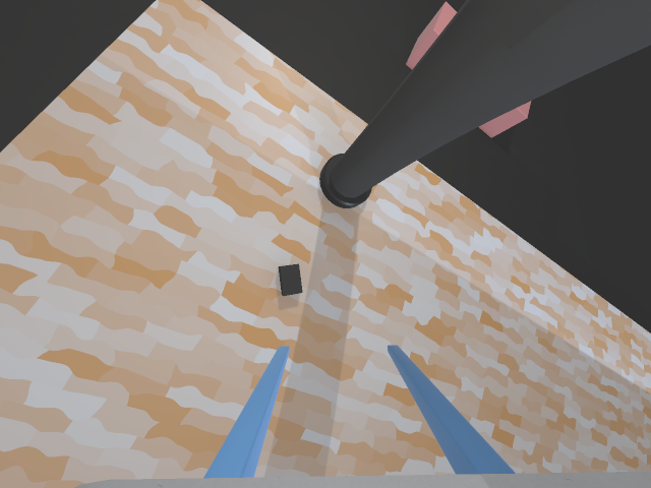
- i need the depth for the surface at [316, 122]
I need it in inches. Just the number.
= 15.9
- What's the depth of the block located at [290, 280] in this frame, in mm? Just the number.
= 337
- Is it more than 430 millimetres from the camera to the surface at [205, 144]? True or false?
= false
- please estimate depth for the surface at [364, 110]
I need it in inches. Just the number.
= 47.5
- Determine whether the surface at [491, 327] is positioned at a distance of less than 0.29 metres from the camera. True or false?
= false
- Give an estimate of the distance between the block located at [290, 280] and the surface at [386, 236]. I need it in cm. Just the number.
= 19.0
